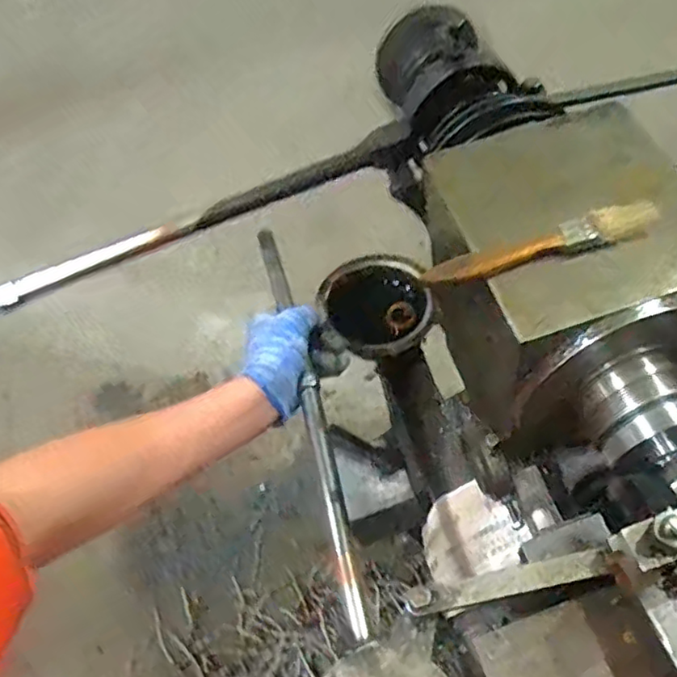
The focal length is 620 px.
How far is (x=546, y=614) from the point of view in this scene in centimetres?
38.1

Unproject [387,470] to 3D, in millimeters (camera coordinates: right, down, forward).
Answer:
(58, 151, 693)

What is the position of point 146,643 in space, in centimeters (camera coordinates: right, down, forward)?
(-38.3, 62.6, 128.8)

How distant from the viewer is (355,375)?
2.363ft

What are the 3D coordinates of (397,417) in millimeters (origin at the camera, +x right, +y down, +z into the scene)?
(71, 92, 708)

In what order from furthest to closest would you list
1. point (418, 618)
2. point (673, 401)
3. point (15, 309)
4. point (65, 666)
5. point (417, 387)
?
point (65, 666) → point (417, 387) → point (15, 309) → point (418, 618) → point (673, 401)

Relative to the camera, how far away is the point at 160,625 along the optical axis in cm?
130.1

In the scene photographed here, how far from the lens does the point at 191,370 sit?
0.746 metres

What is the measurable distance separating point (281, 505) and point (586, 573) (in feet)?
3.622

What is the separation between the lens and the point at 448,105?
565mm

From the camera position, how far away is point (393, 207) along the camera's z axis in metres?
0.670

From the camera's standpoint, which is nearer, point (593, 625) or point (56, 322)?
point (593, 625)

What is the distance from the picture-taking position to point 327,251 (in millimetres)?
681

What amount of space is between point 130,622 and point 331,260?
3.284ft

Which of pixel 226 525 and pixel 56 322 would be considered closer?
pixel 56 322

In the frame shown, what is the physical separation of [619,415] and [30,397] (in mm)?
592

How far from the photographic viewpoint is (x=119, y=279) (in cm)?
61.8

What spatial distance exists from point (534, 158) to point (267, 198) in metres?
0.256

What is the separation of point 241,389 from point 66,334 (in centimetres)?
24.0

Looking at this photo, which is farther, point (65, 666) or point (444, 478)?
point (65, 666)

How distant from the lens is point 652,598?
33.4cm

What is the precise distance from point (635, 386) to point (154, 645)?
1234 mm

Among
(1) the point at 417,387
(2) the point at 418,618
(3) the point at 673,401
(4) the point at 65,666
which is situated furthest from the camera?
(4) the point at 65,666
